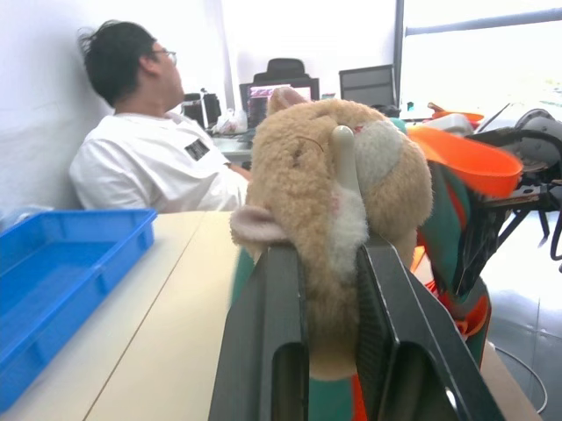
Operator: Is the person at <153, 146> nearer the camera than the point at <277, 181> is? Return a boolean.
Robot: False
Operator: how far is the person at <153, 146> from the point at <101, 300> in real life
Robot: 0.549 metres.
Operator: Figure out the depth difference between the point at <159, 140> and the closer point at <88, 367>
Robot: 0.563 metres.
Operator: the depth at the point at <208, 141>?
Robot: 1.114 metres.
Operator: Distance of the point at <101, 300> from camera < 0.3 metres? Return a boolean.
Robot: False
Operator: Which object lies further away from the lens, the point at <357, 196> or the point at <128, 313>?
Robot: The point at <128, 313>.
